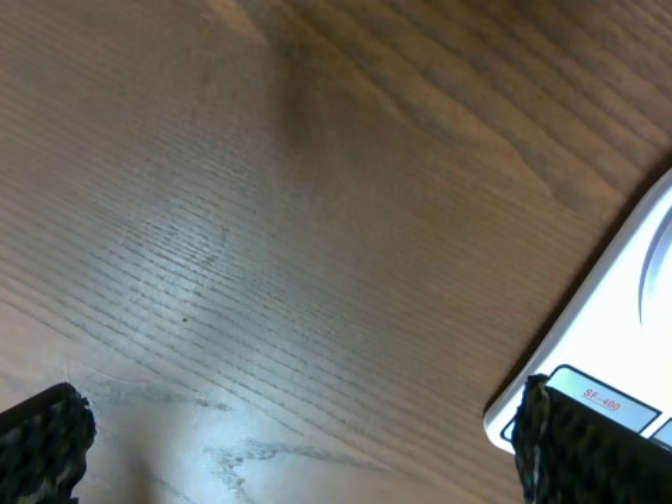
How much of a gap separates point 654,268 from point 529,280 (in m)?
0.06

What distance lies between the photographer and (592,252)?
0.824ft

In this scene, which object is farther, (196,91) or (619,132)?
(619,132)

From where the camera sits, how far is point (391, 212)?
9.24 inches

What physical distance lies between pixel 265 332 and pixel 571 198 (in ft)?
0.57

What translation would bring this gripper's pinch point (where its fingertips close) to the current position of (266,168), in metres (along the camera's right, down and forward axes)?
(-0.027, -0.075, 0.129)

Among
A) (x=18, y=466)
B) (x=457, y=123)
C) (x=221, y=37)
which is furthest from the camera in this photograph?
(x=457, y=123)

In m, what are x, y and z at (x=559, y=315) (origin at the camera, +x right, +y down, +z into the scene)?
(0.122, 0.035, 0.258)

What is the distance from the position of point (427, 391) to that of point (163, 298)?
0.510ft

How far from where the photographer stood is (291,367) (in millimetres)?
250

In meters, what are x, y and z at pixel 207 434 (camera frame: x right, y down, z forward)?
(-0.074, 0.105, 0.256)

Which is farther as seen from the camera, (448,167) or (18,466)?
(448,167)

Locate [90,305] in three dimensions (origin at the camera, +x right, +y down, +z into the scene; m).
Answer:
(-0.130, 0.028, 0.230)

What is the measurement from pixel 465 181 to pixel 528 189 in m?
0.03

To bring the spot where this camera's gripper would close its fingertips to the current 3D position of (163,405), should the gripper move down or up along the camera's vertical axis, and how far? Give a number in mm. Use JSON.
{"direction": "down", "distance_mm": 52}

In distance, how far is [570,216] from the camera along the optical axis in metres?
0.24

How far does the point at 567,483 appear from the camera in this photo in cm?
8.5

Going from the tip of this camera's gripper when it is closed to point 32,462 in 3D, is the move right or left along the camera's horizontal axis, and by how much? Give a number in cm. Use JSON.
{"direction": "left", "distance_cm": 4.8}

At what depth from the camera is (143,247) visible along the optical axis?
226 millimetres

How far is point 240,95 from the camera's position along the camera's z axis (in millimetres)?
214

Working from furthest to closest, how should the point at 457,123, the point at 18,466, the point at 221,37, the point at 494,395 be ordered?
1. the point at 494,395
2. the point at 457,123
3. the point at 221,37
4. the point at 18,466

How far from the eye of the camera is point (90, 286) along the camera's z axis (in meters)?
0.23

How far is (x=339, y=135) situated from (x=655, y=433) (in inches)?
9.28

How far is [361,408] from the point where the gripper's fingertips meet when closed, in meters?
0.18

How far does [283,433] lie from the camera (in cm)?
26.0

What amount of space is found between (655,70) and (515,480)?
0.24m

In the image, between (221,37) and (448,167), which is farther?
(448,167)
